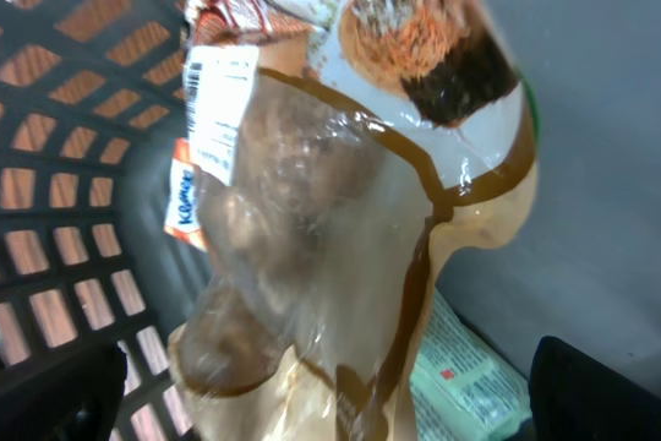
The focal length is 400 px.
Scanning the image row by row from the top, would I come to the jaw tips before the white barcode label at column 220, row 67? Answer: no
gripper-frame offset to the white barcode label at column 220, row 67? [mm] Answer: left 30 millimeters, up 61 millimeters and forward 62 millimeters
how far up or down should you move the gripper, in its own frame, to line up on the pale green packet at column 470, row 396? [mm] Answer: down 80 millimeters
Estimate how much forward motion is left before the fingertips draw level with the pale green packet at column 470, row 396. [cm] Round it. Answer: about 6 centimeters
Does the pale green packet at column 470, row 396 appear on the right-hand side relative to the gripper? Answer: yes
